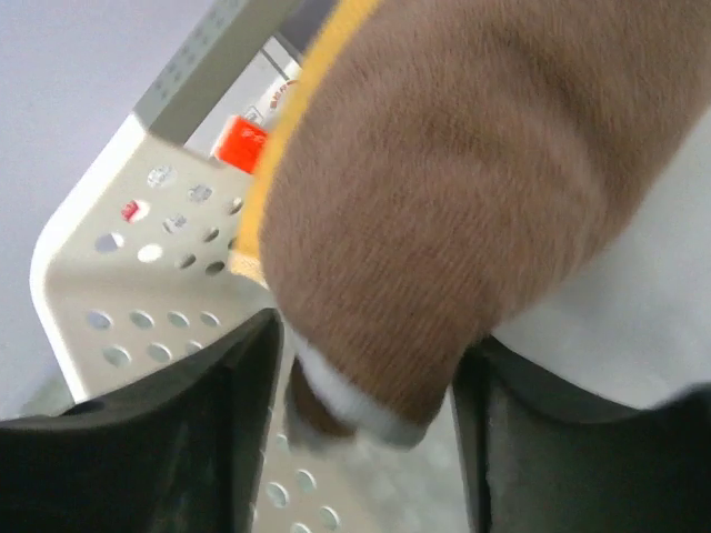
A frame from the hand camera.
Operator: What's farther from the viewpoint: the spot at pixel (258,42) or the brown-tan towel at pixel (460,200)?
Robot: The spot at pixel (258,42), by depth.
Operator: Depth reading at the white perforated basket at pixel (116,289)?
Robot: About 6.7 in from the camera.
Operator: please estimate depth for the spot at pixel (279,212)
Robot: About 4.9 in from the camera.
